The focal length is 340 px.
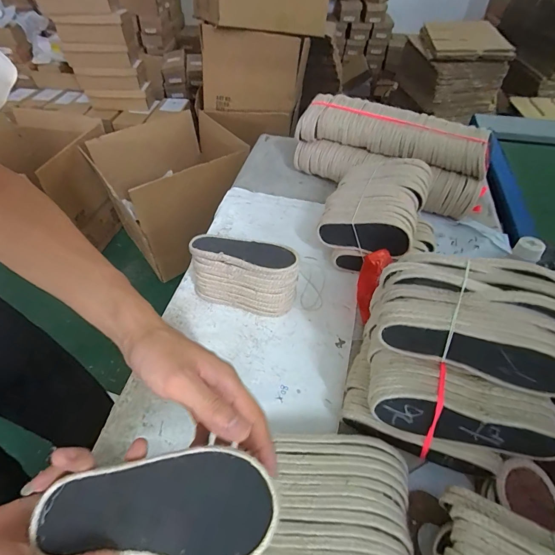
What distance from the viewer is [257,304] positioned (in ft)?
1.810

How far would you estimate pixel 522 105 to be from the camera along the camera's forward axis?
4.574ft

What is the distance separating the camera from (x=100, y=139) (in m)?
1.343

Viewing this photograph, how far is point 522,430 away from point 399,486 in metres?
0.134

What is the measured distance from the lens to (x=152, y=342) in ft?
0.866

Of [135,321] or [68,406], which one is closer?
[135,321]

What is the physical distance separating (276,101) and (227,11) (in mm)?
442

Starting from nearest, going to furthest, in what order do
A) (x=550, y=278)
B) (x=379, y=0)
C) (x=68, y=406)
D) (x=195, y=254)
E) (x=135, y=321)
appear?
1. (x=135, y=321)
2. (x=550, y=278)
3. (x=195, y=254)
4. (x=68, y=406)
5. (x=379, y=0)

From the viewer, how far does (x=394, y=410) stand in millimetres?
365

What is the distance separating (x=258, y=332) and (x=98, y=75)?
1.432m

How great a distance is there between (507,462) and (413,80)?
1.388 m

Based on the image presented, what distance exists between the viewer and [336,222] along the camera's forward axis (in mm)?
567

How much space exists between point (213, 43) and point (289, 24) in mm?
295

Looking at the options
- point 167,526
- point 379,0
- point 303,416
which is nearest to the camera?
point 167,526

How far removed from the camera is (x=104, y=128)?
1.401 m

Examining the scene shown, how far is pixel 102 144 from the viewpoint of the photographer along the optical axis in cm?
134.6

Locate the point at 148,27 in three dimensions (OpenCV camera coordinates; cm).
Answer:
(-71.7, -138.5, 188.7)

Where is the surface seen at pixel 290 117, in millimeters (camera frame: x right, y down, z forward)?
(53, -658, 1396)

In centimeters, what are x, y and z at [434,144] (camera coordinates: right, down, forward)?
(31.7, -27.0, 68.8)

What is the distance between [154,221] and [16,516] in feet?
3.289

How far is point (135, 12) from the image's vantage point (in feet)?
6.055

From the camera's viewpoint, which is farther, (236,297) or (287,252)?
(236,297)

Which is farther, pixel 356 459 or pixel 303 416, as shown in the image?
pixel 303 416
